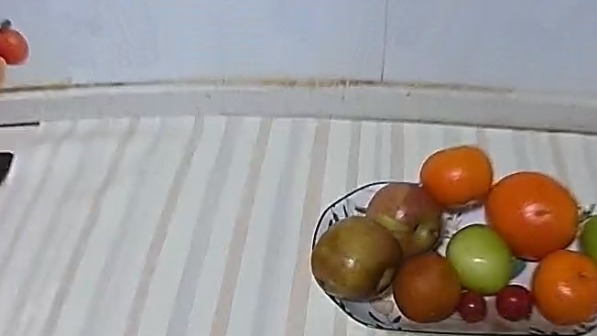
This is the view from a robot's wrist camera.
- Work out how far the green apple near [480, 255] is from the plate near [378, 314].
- 9.2 cm
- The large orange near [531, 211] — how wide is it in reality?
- 7.6 cm
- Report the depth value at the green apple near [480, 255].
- 42.8 cm
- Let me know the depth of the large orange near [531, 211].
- 43.5 cm
